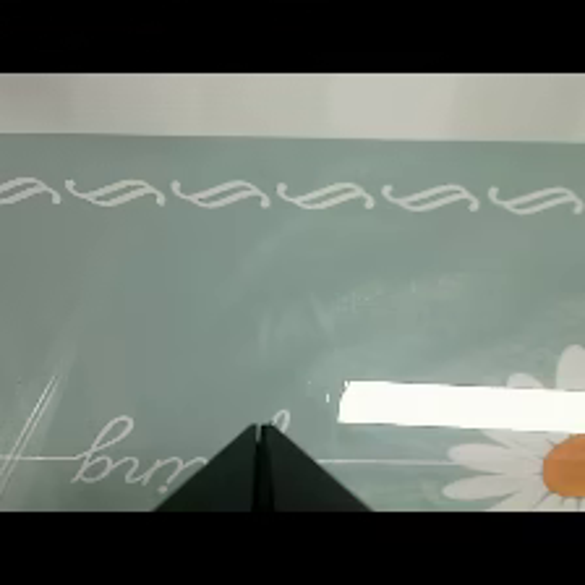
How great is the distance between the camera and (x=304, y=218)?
225 millimetres

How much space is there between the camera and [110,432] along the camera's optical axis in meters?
0.27

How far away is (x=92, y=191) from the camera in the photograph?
0.22 metres

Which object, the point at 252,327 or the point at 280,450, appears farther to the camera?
the point at 252,327

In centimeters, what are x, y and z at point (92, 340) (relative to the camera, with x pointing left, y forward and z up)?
(6.7, 24.9, -0.7)

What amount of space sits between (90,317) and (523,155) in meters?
0.17

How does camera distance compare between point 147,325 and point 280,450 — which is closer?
point 280,450

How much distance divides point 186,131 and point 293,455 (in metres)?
0.12

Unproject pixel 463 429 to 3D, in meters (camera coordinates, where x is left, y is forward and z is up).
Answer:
(-0.095, 0.272, -0.047)

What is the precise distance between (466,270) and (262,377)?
0.309ft

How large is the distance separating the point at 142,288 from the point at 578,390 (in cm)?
19.3

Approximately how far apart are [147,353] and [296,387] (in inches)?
2.59

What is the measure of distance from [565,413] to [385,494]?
0.09m

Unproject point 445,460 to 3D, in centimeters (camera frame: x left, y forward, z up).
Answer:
(-9.0, 28.1, -6.4)

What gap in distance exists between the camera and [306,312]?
0.24 metres

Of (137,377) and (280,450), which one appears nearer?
(280,450)

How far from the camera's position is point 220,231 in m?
0.23

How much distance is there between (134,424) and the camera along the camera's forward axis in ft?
0.89

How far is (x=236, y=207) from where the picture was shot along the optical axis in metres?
0.22

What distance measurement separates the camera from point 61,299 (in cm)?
24.0

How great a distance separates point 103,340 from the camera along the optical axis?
24.9 centimetres
